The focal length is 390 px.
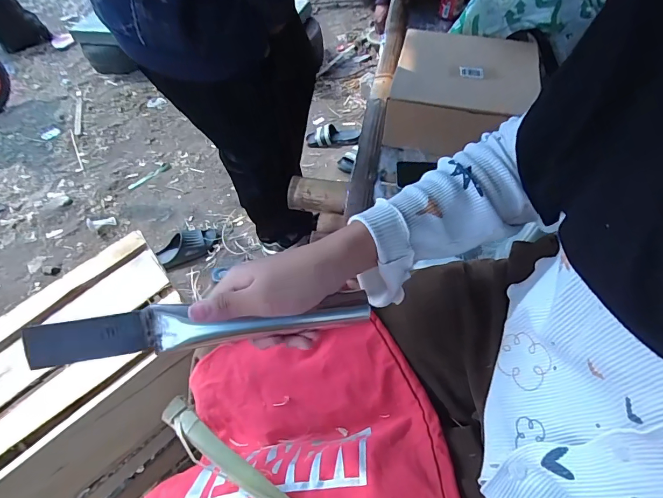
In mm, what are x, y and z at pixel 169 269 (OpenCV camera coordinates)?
(-540, 69, 1290)

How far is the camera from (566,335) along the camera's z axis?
261mm

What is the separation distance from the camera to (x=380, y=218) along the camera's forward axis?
322 mm

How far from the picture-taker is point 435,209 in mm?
335

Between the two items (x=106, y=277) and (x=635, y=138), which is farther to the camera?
(x=106, y=277)

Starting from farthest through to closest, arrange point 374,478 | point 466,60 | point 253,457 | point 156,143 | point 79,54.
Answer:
point 79,54 → point 156,143 → point 466,60 → point 253,457 → point 374,478

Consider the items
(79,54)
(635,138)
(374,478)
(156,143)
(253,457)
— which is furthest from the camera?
(79,54)

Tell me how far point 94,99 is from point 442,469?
7.967 feet

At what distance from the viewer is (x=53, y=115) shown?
2001mm

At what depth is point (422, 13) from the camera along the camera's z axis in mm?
1010

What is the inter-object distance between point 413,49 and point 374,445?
0.665m

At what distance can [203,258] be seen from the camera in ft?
4.283

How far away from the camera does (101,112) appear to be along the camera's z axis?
6.592 ft

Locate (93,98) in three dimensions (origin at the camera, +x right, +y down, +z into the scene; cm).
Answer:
(-127.8, -80.6, 208.5)

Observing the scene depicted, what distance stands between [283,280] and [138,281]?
0.518 m

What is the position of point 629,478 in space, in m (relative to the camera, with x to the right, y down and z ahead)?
(0.166, 0.128, 0.216)

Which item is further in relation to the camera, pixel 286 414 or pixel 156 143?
pixel 156 143

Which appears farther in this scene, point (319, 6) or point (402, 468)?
point (319, 6)

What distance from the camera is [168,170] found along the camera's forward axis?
165.1 cm

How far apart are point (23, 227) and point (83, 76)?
3.829ft

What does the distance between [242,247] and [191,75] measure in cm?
77.1

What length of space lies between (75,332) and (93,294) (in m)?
0.477

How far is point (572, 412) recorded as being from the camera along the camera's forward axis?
0.885 ft
